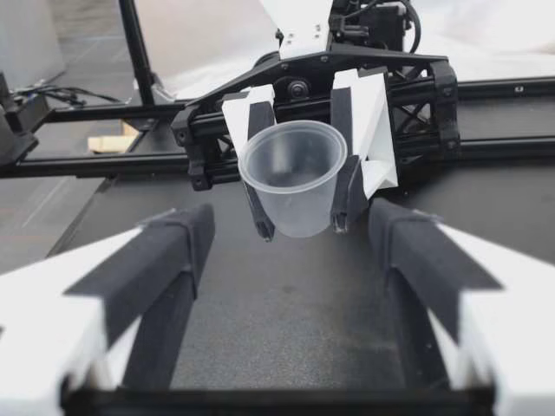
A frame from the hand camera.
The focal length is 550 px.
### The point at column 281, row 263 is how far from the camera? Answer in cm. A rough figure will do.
52 cm.

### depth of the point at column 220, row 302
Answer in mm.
About 480 mm from the camera.

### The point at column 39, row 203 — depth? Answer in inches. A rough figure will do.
It's 93 in away.

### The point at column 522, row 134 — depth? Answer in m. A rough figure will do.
Approximately 0.70 m.

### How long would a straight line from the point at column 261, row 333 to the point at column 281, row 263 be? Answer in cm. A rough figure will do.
My estimate is 9 cm.

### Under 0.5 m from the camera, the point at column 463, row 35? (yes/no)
no

